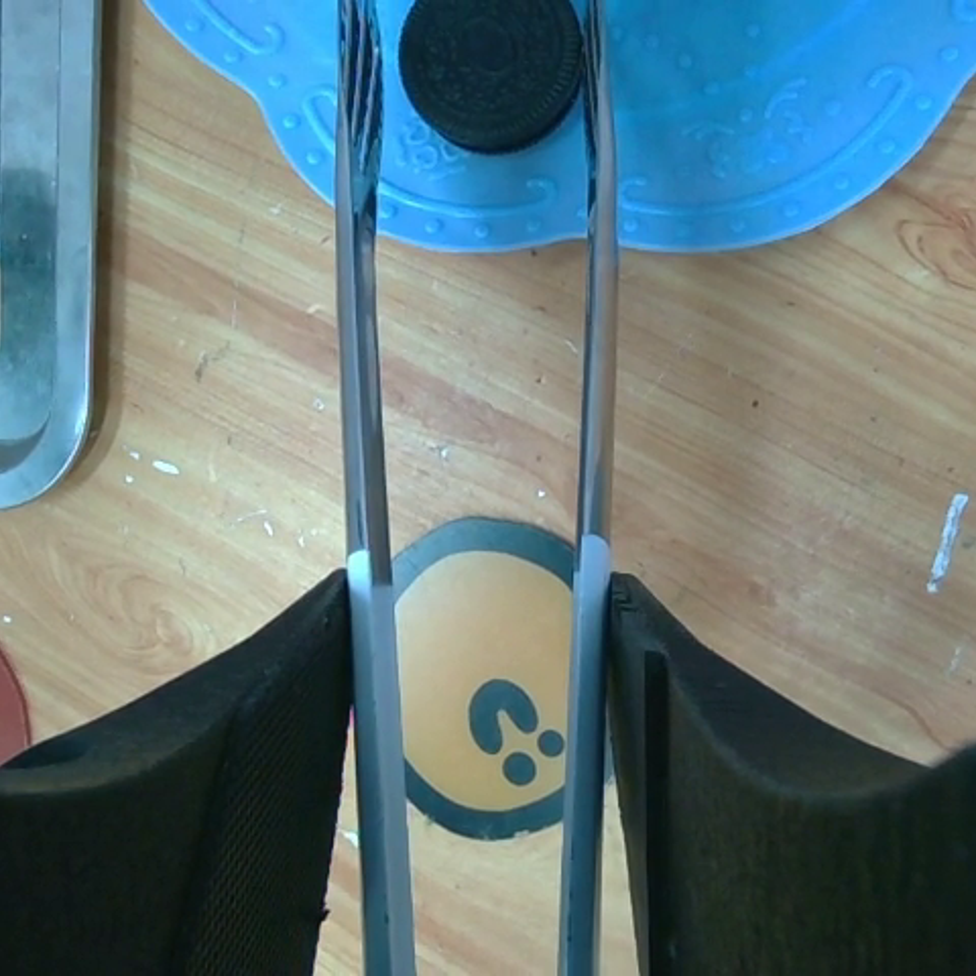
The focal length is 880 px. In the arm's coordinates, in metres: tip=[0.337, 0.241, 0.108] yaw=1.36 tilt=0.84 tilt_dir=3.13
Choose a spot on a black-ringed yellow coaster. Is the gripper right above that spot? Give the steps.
Black-ringed yellow coaster: at (482, 574)
Where the gripper would land: (570, 539)
Offset right in the image ≈ -0.024 m
Offset up in the image ≈ -0.010 m
Image right, in the arm's axes = (cos(yaw), sin(yaw)) = (cos(1.36), sin(1.36)) = (0.209, 0.978)
Image up, in the arm's axes = (-sin(yaw), cos(yaw)) = (-0.978, 0.209)
Move = offset right · image right + offset up · image up = -0.024 · (0.209, 0.978) + (-0.010) · (-0.978, 0.209) = (0.005, -0.026) m
Goal = tip + move = (0.337, 0.241) + (0.005, -0.026) = (0.342, 0.215) m
Length of the move = √(0.005² + (-0.026)²) = 0.026 m
Lined up (within 0.02 m)? 0.026 ≥ 0.02, so no
